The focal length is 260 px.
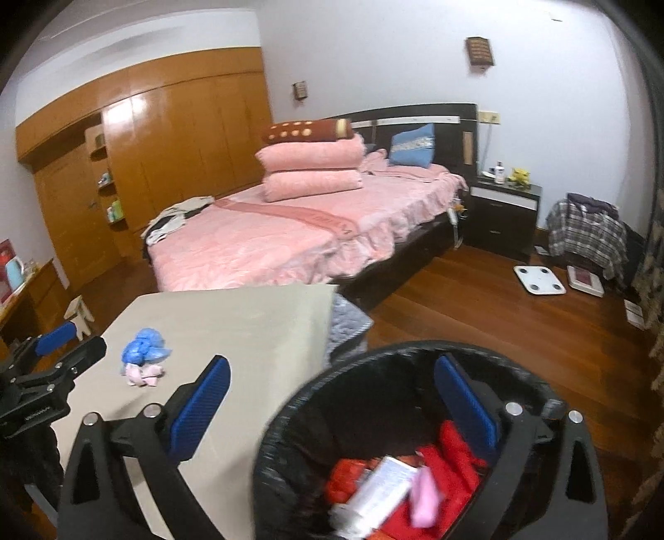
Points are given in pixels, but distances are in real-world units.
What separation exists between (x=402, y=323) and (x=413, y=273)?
0.381m

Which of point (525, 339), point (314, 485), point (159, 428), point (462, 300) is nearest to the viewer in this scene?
point (159, 428)

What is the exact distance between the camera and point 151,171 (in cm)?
227.3

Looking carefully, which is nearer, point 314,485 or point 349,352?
point 314,485

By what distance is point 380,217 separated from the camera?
1.081 meters

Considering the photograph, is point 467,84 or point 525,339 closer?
point 525,339

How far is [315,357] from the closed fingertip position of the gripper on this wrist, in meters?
0.264

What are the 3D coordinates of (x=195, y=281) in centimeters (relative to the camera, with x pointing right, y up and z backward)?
(-43.1, 0.7, -72.4)

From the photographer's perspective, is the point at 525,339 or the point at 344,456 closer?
the point at 344,456

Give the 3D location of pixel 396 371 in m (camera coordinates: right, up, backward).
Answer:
(0.085, -0.116, -0.318)

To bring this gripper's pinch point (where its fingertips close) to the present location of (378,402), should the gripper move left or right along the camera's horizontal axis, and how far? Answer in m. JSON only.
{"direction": "right", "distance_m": 0.062}

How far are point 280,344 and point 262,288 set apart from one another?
0.626 ft

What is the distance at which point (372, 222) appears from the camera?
41.37 inches

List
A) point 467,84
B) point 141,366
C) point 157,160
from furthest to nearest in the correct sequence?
point 157,160 → point 467,84 → point 141,366

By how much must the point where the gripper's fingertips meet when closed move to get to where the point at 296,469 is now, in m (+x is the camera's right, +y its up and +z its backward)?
(-0.038, -0.156, -0.083)

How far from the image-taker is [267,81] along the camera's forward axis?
9.056ft

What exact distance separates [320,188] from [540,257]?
5.127ft

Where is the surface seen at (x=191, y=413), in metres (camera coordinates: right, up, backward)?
(-0.049, -0.045, -0.071)

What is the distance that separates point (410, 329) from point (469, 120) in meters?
1.602

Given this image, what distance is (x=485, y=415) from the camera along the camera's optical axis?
0.063 m

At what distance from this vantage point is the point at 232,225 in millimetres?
1177

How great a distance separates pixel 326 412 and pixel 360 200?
3.636 ft

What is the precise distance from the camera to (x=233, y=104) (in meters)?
2.635

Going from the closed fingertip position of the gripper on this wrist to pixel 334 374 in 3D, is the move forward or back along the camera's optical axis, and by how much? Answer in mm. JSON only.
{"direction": "forward", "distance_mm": 175}

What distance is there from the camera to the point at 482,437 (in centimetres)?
6.0

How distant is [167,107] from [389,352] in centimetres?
351.3

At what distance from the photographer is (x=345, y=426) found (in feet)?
0.992
